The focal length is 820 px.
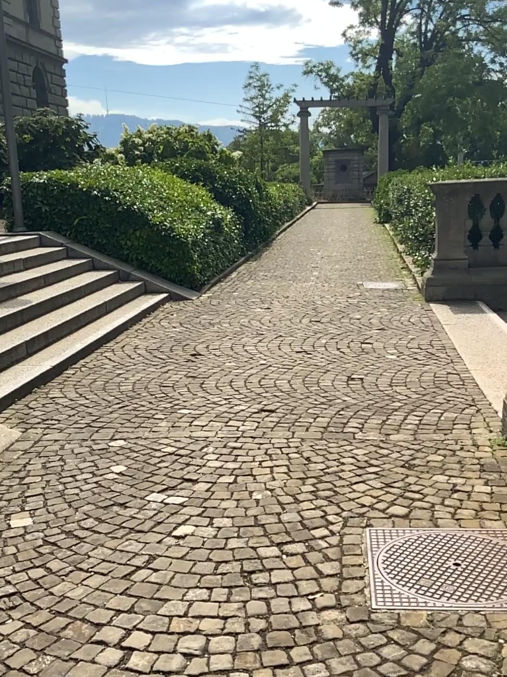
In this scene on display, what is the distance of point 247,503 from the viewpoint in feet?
12.4

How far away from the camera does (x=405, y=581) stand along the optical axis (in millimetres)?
3012

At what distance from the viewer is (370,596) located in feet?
9.54

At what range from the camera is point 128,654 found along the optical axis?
260cm

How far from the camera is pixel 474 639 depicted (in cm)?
262

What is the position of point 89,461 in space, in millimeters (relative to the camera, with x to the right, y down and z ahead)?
(-910, 686, 4562)

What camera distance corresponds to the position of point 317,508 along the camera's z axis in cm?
369

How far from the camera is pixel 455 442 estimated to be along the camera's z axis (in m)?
4.47

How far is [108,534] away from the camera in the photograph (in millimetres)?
3520

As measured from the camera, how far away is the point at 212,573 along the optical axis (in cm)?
313
